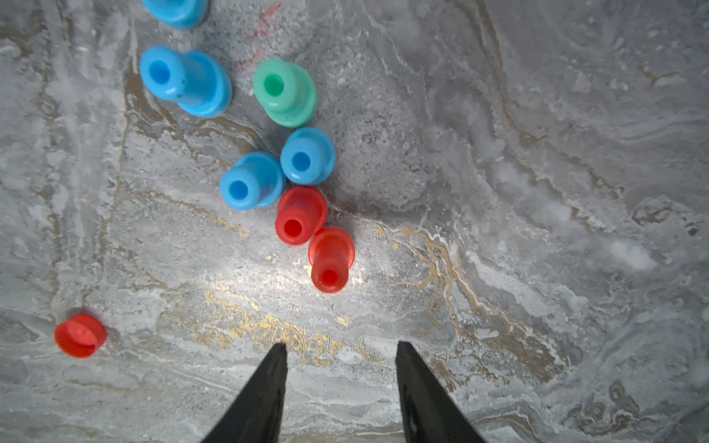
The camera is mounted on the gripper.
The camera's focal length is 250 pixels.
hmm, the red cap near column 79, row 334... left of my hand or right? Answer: Left
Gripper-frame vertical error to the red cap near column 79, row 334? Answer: Down 5.1 centimeters
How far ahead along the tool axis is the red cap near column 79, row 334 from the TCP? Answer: 5.0 centimeters
